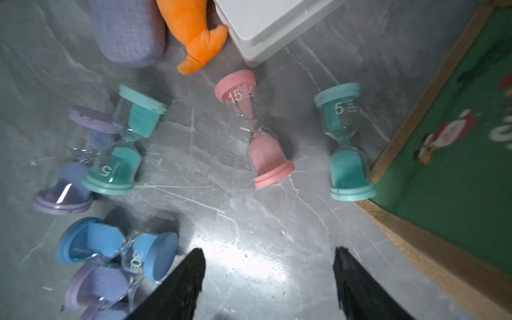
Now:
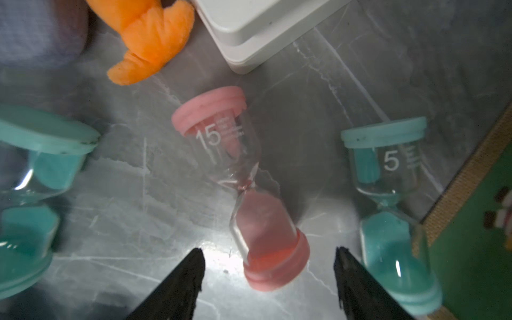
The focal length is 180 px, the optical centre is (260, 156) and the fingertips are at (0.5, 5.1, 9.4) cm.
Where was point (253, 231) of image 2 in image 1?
[259, 154]
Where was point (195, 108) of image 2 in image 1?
[228, 80]
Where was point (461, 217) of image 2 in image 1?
[400, 156]
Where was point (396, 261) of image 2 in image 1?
[348, 174]
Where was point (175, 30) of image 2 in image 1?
[216, 41]
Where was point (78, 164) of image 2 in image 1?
[156, 121]
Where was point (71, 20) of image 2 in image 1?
[159, 39]
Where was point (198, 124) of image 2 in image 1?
[230, 90]
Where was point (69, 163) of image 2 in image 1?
[152, 119]
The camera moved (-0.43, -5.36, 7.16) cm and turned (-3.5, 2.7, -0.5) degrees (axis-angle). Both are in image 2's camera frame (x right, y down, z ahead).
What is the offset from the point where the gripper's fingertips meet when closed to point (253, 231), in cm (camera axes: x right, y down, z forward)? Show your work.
Same point in image 1: (259, 154)
Lens distortion: small
Without the rotation = (259, 154) rotated by (3.5, -2.7, 0.5) degrees = (251, 143)
Shift in y = 143 - 231 = -88 px
Pixels from centre = 143 - 156 = -13 px
Depth = (focal length * move down - pixels from centre * move ahead) / shift = (180 * (-5.36) - (-13) * 7.16) / (-88) = (-964.8 - (-93.08)) / (-88) = -871.72 / (-88) = 9.9 cm
Right of the camera: about -0.4 cm
Down from the camera: about 3.9 cm
From the fingertips = (right, down, depth) - fingertips = (-0.4, 3.9, 9.9) - (0.5, 5.1, 9.4) = (-0.9, -1.2, 0.5) cm
Would the fingertips close on that exact spot? maybe
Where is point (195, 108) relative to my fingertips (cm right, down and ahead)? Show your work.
Same point in image 1: (228, 80)
Lens distortion: small, but non-square pixels can throw off triangulation
Estimated depth: about 9.1 cm
Right of the camera = (x - centre x) * depth / focal length = (195 - 260) * 9.1 / 180 = -3.3 cm
Down from the camera = (y - centre y) * depth / focal length = (108 - 156) * 9.1 / 180 = -2.4 cm
From the fingertips = (right, down, depth) - fingertips = (-3.3, -2.4, 9.1) - (0.5, 5.1, 9.4) = (-3.8, -7.5, -0.3) cm
Would the fingertips close on that exact spot? no
